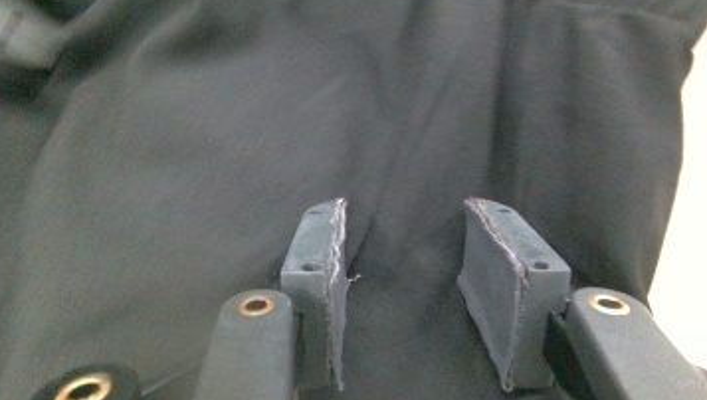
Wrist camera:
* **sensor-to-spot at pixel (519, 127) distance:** 0.157 m.
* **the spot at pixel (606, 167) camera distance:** 0.135 m.
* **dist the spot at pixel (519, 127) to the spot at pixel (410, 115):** 0.040 m.
